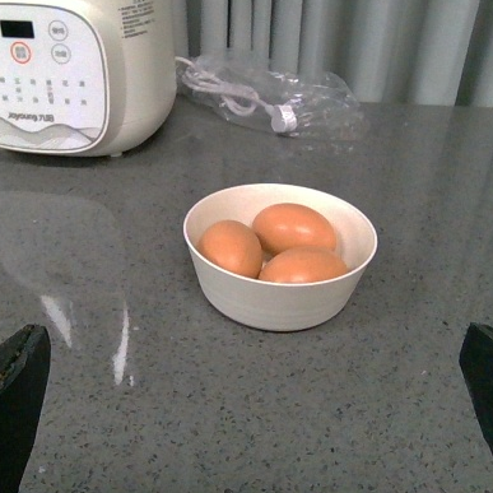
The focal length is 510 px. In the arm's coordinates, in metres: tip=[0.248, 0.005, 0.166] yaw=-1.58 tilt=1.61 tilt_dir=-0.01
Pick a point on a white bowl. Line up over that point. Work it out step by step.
White bowl: pixel (282, 283)
Going straight down, the gripper lands: below the picture
Error right in the picture ≈ 0.030 m
Error up in the picture ≈ 0.144 m
Picture right, in the arm's axes = (cos(yaw), sin(yaw)) = (cos(-1.58), sin(-1.58)) = (-0.009, -1.000)
Picture up, in the arm's axes = (-sin(yaw), cos(yaw)) = (1.000, -0.009)
Move = error right × picture right + error up × picture up = 0.030 × (-0.009, -1.000) + 0.144 × (1.000, -0.009) = (0.144, -0.031) m
Target = tip + move = (0.248, 0.005) + (0.144, -0.031) = (0.392, -0.026) m
Distance to move = √(0.144² + (-0.031)²) = 0.147 m
Lined up to begin with (within 0.02 m)? 0.147 ≥ 0.02, so no
